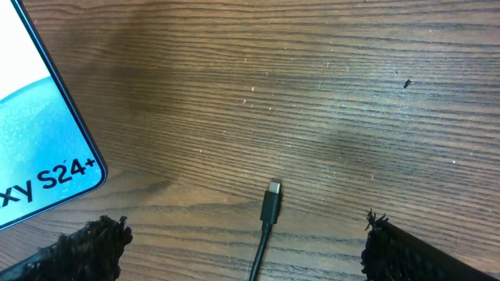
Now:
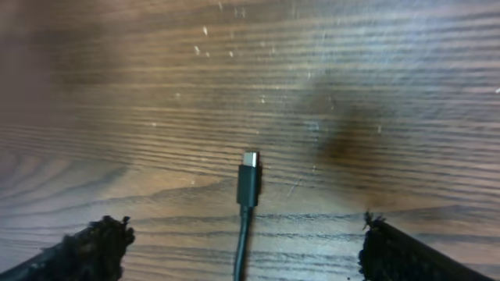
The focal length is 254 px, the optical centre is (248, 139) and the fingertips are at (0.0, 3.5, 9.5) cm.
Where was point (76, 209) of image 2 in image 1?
[119, 211]
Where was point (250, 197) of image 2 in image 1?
[272, 216]
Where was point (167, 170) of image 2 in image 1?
[205, 188]
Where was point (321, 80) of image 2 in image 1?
[334, 137]
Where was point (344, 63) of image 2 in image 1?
[352, 128]
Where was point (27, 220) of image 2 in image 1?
[71, 215]
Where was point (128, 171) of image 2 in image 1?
[171, 184]
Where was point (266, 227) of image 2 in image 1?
[279, 242]
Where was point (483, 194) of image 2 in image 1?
[442, 234]
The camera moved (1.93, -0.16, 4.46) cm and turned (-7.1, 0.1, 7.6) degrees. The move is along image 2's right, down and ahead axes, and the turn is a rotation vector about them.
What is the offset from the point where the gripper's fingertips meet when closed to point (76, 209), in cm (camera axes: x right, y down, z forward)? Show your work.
Same point in image 1: (119, 211)
Lens distortion: small
Corrected for the turn = (119, 211) rotated by (7.1, -0.1, -7.6) degrees = (131, 194)
Disparity in x = 131 - 76 = 55 px
Pixels from centre = 131 - 248 = -117 px
Depth = (focal length * move right - pixels from centre * move ahead) / disparity = (254 * 1.93 - (-117) * 4.46) / 55 = (490.22 - (-521.82)) / 55 = 1012.04 / 55 = 18.4 cm
Right of the camera = (x - centre x) * depth / focal length = (76 - 248) * 18.4 / 254 = -12.5 cm
Down from the camera = (y - centre y) * depth / focal length = (209 - 139) * 18.4 / 254 = 5.1 cm
Offset = (right, down, depth) - fingertips = (-12.5, 5.1, 18.4) - (0.0, 3.5, 9.5) = (-12.5, 1.6, 8.9) cm
Would the fingertips close on that exact spot? no
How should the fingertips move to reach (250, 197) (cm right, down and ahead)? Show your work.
Same point in image 1: (272, 216)
Lens distortion: small
Corrected for the turn = (272, 216) rotated by (7.1, -0.1, -7.6) degrees = (279, 179)
Disparity in x = 279 - 250 = 29 px
Pixels from centre = 279 - 248 = 31 px
Depth = (focal length * move right - pixels from centre * move ahead) / disparity = (254 * 1.93 - 31 * 4.46) / 29 = (490.22 - 138.26) / 29 = 351.96 / 29 = 12.1 cm
Right of the camera = (x - centre x) * depth / focal length = (250 - 248) * 12.1 / 254 = 0.1 cm
Down from the camera = (y - centre y) * depth / focal length = (197 - 139) * 12.1 / 254 = 2.8 cm
Offset = (right, down, depth) - fingertips = (0.1, 2.8, 12.1) - (0.0, 3.5, 9.5) = (0.1, -0.7, 2.6) cm
Would the fingertips close on that exact spot? no
